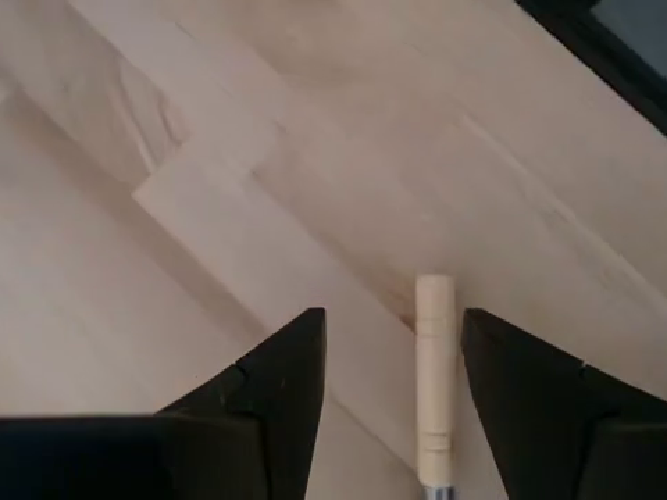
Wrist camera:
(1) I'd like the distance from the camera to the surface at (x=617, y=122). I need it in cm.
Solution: 20.8 cm
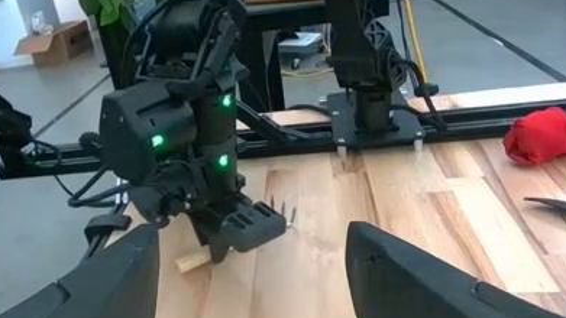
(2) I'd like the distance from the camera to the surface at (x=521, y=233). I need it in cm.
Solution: 52.1 cm
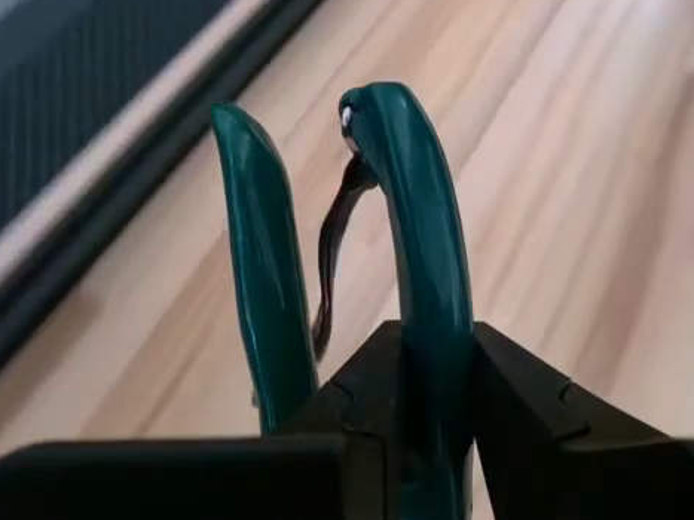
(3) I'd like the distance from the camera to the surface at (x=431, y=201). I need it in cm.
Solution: 8.2 cm
